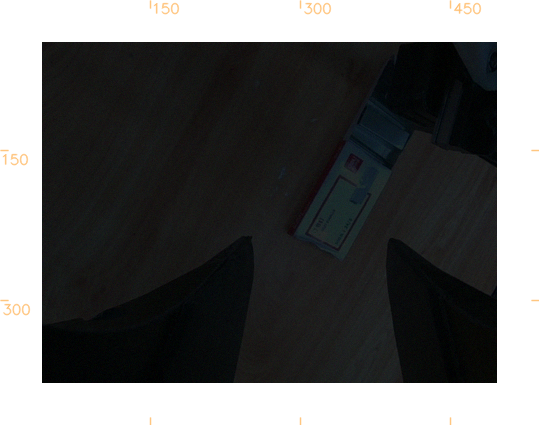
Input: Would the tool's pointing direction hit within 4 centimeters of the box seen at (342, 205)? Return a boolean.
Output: False
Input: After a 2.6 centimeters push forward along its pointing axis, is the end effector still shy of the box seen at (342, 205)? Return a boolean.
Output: True
